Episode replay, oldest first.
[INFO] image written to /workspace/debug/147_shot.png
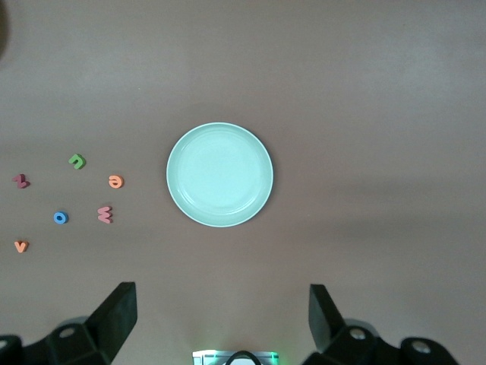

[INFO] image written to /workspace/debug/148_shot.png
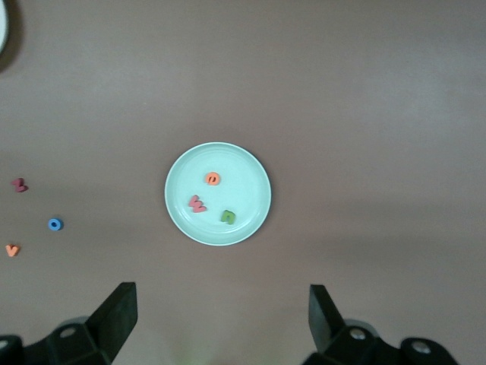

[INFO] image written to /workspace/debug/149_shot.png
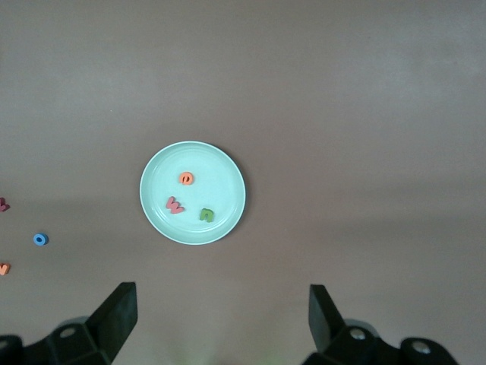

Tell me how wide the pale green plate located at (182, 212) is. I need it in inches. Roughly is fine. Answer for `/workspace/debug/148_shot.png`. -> 8in
